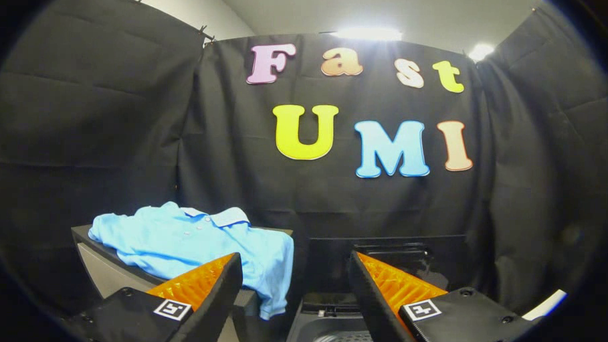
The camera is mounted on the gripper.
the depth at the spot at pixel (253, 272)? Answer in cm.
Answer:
about 23.7 cm
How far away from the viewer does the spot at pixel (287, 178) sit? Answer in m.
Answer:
about 1.015 m
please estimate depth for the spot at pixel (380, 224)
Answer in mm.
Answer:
about 909 mm
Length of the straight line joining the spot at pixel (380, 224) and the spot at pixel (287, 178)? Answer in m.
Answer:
about 0.487 m
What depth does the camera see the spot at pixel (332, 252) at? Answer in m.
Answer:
about 0.409 m
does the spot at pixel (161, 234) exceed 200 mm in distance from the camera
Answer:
yes
